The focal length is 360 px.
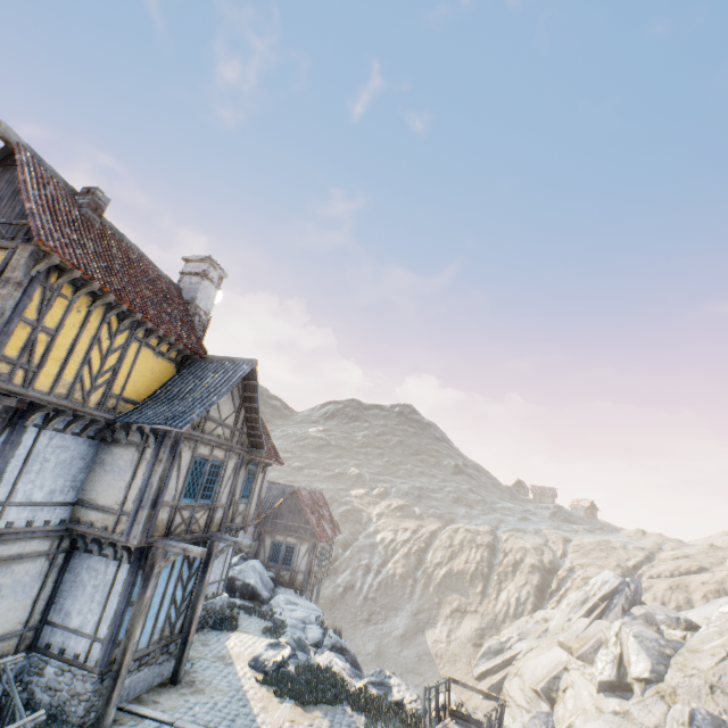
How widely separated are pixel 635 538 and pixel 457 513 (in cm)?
3024

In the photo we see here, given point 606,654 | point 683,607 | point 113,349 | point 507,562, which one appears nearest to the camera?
point 113,349

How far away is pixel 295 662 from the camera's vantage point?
41.8ft

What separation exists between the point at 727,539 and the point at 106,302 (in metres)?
92.2

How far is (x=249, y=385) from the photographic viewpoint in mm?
13461

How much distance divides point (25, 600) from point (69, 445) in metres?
3.82

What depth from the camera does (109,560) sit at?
9.96 meters

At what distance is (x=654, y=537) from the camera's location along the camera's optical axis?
6384cm

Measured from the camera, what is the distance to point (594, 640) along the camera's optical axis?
29.8 metres

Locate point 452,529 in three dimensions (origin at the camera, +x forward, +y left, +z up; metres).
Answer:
(60.22, -14.58, -27.38)

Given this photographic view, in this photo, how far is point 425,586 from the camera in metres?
46.7

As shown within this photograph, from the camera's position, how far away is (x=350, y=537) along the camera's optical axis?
56.8m

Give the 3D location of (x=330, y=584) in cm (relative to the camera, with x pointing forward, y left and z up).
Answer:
(4547, 419, -2749)

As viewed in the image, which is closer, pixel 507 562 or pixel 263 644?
pixel 263 644

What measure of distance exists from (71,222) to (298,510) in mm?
20520

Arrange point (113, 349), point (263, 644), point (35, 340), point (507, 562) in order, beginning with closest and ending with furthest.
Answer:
point (35, 340) → point (113, 349) → point (263, 644) → point (507, 562)

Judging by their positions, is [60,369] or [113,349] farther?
[113,349]

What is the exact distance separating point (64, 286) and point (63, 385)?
2.37 meters

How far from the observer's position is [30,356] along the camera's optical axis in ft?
26.3

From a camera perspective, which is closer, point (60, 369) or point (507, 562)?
point (60, 369)

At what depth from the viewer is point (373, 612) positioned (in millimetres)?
41969

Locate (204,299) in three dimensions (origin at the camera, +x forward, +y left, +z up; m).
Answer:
(15.80, 6.94, 2.79)

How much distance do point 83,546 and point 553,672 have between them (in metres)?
35.8
